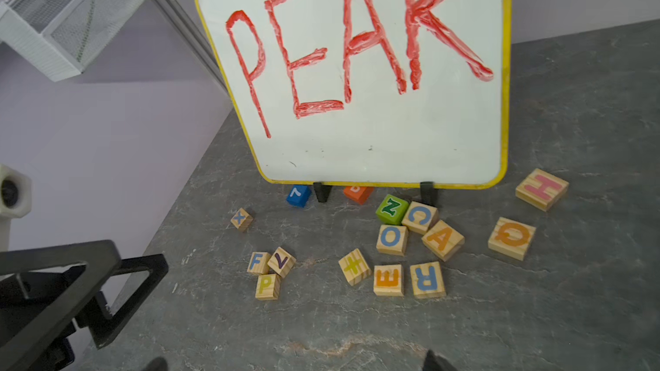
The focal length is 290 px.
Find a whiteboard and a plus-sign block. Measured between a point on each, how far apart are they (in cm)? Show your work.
Whiteboard: pixel (407, 123), depth ≈ 32.2 cm
Plus-sign block: pixel (352, 263), depth ≈ 35.4 cm
Offset in the image plane ≈ 15.8 cm
Depth offset = 35.4 - 32.2 = 3.2 cm
Straight-line distance = √(offset in the image plane² + depth offset²) = √(15.8² + 3.2²) = 16.1 cm
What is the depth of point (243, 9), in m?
0.36
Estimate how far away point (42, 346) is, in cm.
13.9
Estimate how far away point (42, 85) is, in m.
0.51
